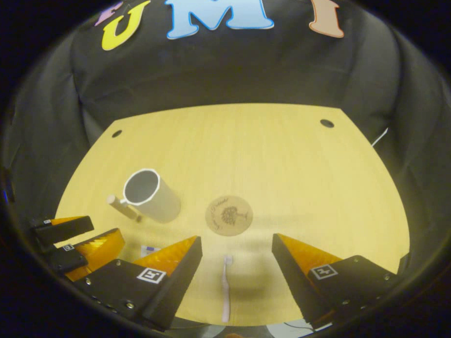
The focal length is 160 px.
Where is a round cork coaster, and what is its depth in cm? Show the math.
Location: (229, 212)
Edge pixels: (205, 215), (252, 215)
Apparent size = 252 - 205 = 47 px
True size ≈ 7.9 cm
Distance = focal length * true size / apparent size = 160 * 7.9 / 47 = 26.9 cm
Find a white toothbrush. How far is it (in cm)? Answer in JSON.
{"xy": [227, 256], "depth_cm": 21.6}
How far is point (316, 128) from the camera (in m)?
0.467
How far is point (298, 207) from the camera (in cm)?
27.1
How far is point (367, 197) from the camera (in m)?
0.282
